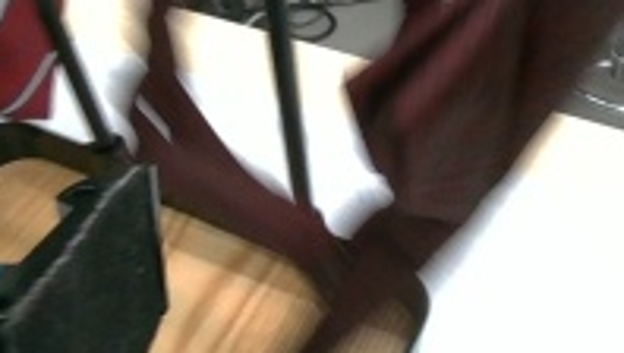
Estimate the true distance between the spot at pixel (45, 115) and the spot at pixel (417, 323).
19.2 cm

Estimate the true distance between the spot at pixel (83, 234) and the spot at pixel (33, 319).
1.3 cm

Estimate the true distance between the spot at pixel (14, 319) and the spot at pixel (606, 99).
126.6 cm

Camera-wise, the spot at pixel (45, 115) or the spot at pixel (14, 319), which is closer?
the spot at pixel (14, 319)

